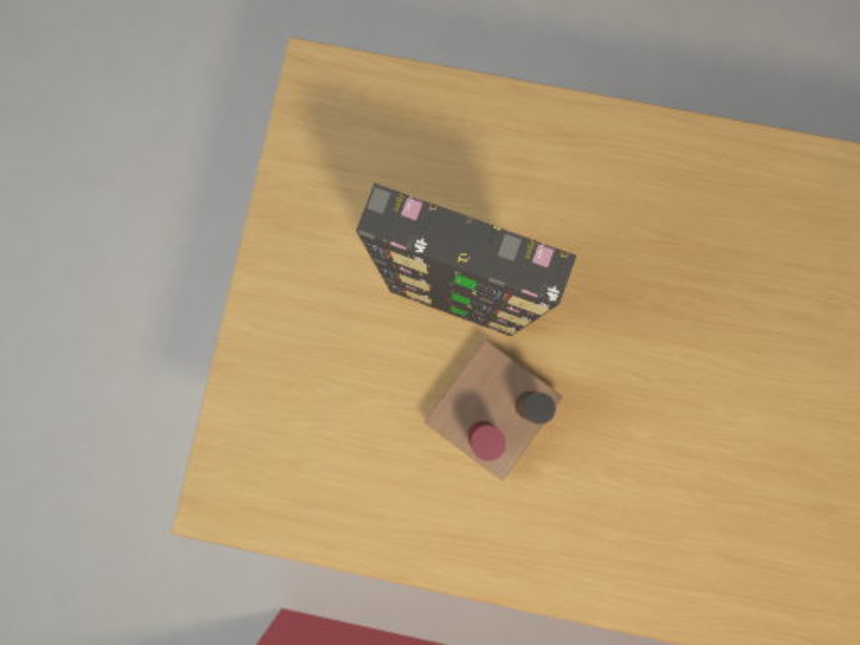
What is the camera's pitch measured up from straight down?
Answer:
~6°.
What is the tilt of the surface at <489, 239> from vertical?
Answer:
~90°.
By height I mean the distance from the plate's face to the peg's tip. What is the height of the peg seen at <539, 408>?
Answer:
~2.4 in.
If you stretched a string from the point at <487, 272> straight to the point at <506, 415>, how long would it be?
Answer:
~9.2 in.
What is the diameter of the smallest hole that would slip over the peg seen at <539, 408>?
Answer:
~1.0 in.
